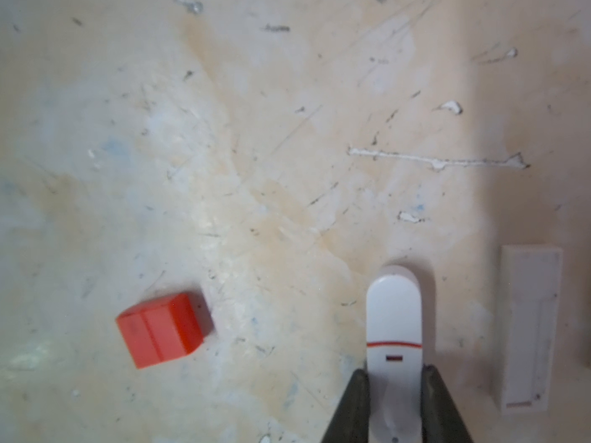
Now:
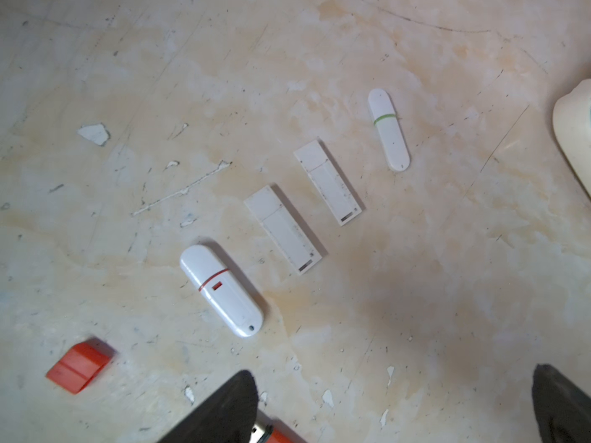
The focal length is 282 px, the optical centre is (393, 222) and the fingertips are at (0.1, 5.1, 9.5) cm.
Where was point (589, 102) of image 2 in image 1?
out of view
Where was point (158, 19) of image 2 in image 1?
out of view
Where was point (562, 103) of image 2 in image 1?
out of view
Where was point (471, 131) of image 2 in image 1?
out of view
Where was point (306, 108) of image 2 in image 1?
out of view
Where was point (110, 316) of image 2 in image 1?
[234, 280]
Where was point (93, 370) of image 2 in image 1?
[173, 351]
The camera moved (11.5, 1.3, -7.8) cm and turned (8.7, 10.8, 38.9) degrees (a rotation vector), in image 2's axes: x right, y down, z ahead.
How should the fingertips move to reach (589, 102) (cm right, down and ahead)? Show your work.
Match in image 1: out of view, so can't triangulate
Depth ≈ 23.8 cm
Right of the camera ≈ 16.6 cm
Down from the camera ≈ -9.4 cm
Offset = (right, down, depth) - fingertips = (16.6, -9.4, 23.8) - (0.1, 5.1, 9.5) = (16.5, -14.5, 14.3) cm
Is that point where the fingertips would close? no
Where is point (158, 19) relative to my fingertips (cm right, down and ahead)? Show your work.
Match in image 1: out of view, so can't triangulate
Depth ≈ 17.6 cm
Right of the camera ≈ -14.7 cm
Down from the camera ≈ -11.9 cm
Offset = (right, down, depth) - fingertips = (-14.7, -11.9, 17.6) - (0.1, 5.1, 9.5) = (-14.8, -17.0, 8.1) cm
Is that point where the fingertips would close? no
